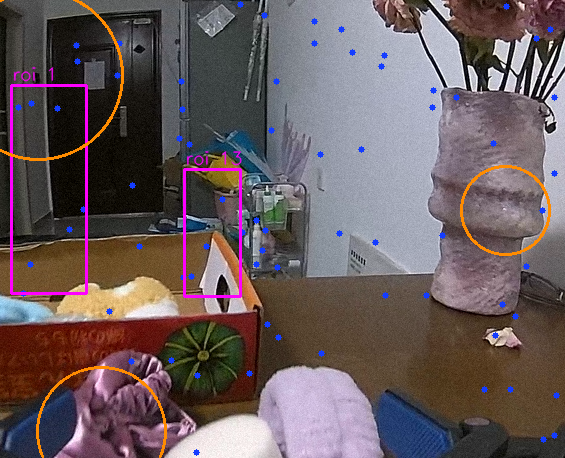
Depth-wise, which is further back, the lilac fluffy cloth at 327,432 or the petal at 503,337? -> The petal.
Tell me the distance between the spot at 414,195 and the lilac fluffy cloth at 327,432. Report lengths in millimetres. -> Around 977 mm.
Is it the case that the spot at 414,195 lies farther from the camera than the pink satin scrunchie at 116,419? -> Yes
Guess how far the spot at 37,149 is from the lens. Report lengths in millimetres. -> I'd say 4027 mm.
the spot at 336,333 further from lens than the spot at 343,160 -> No
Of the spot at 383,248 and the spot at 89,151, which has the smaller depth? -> The spot at 383,248, by the look of it.
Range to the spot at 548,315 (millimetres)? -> I'd say 486 mm.
